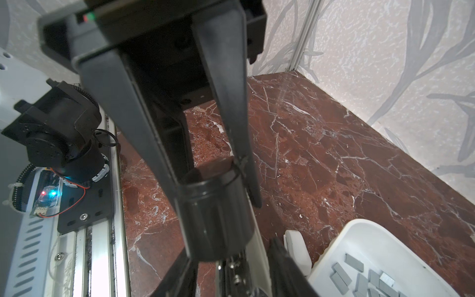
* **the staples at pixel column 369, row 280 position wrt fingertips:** 22 centimetres to the right / 20 centimetres down / 8 centimetres forward
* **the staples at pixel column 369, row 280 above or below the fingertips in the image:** below
